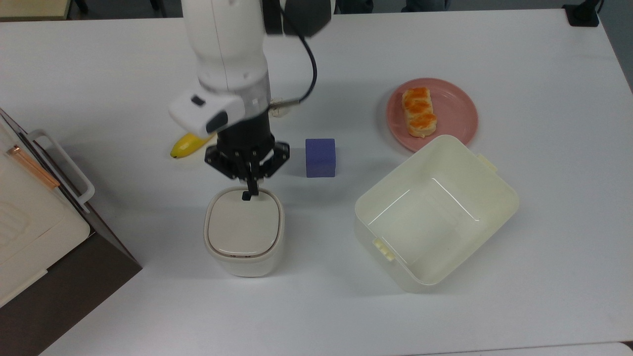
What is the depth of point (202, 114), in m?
0.52
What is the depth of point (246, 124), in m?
0.57
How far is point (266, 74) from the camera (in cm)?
54.6
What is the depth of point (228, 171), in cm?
66.5
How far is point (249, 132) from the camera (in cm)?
58.2
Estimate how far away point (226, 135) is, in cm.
58.5
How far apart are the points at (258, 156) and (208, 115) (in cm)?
13.3
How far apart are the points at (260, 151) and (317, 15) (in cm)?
20.5
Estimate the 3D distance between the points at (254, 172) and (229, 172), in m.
0.04
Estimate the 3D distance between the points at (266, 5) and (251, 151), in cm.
20.0
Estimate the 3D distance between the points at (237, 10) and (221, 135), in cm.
18.5
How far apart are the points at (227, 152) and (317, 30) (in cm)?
21.2
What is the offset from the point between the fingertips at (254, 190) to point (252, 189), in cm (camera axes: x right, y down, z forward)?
-0.1, -0.3, -1.0
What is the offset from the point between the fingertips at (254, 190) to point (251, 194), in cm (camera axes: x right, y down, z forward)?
-0.3, 0.5, -1.1
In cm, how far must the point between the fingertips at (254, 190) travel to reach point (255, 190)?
1.8
